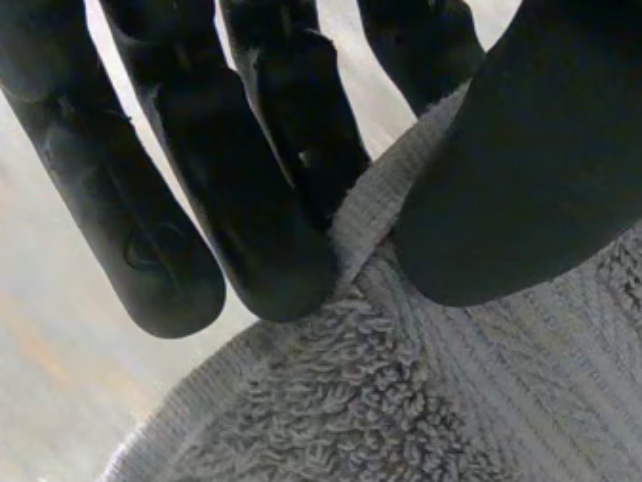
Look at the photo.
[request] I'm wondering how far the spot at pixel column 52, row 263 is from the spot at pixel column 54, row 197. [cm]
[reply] 6.0
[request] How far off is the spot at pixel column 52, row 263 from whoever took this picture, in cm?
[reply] 66.4
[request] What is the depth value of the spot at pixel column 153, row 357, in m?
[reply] 0.635
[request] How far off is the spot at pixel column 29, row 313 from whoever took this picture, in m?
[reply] 0.653
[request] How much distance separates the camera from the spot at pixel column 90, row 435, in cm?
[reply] 62.1
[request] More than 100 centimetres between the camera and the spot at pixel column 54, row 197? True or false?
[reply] false
